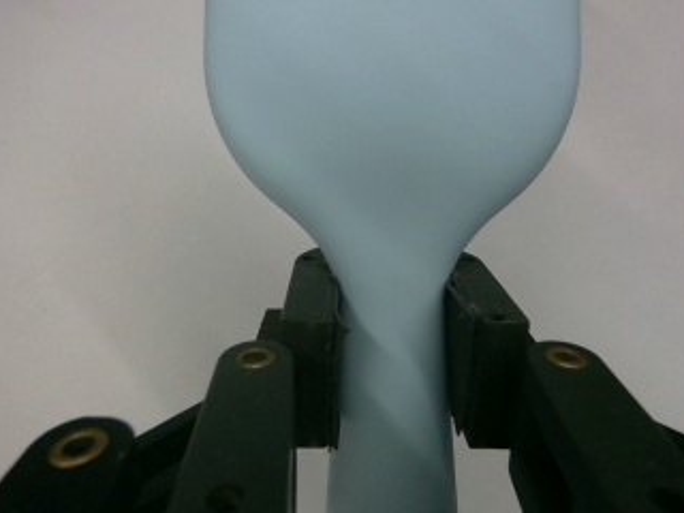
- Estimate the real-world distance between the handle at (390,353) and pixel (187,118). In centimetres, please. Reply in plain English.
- Close to 20.4 cm.
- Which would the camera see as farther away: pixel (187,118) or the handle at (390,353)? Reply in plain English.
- The farther one is pixel (187,118).
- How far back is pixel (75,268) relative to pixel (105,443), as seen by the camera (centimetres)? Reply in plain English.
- 14.7 cm, approximately.
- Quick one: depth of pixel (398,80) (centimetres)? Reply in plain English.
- Depth: 6.7 cm.
